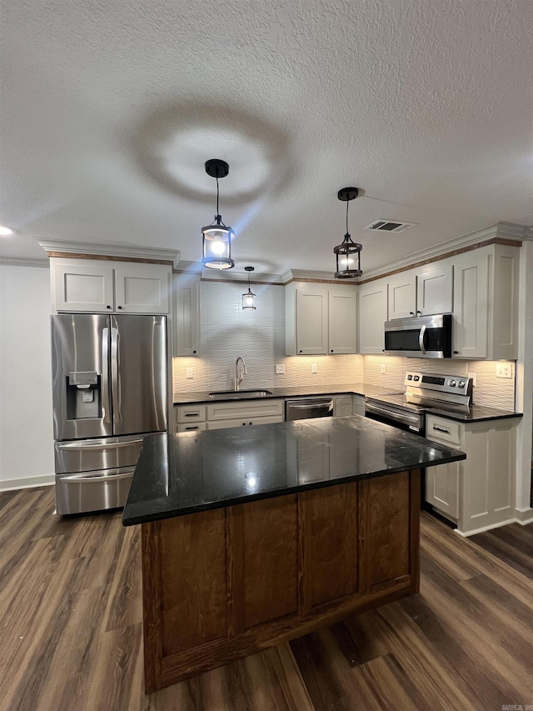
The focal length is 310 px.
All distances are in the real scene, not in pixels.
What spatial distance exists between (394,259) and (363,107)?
2407mm

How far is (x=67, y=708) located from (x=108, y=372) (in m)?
2.13

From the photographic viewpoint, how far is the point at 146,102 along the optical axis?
1.18 m

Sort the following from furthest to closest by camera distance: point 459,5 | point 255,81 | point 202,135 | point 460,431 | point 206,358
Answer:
point 206,358
point 460,431
point 202,135
point 255,81
point 459,5

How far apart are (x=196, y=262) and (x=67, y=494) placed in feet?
8.65

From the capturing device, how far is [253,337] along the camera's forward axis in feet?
13.6

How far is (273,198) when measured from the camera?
1960 mm

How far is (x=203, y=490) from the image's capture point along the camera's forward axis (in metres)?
1.29

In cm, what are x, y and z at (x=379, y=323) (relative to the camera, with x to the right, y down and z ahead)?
(137, -38, 378)

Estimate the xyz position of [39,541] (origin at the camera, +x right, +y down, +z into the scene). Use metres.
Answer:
(-1.80, 1.47, 2.47)

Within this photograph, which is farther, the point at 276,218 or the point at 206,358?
the point at 206,358

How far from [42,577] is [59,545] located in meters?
0.37

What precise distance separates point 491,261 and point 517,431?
56.7 inches

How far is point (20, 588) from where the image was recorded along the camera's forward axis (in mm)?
1977

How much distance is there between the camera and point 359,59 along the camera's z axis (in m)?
1.01

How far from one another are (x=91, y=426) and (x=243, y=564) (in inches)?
81.3

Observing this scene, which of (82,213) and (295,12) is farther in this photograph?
(82,213)

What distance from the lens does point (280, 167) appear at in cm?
161

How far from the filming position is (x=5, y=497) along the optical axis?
10.5 feet

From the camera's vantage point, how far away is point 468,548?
2.31m

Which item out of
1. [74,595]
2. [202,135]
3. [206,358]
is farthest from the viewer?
[206,358]

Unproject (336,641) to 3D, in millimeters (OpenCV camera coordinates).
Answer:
(356, 1462, 1595)

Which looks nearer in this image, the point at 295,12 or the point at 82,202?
the point at 295,12
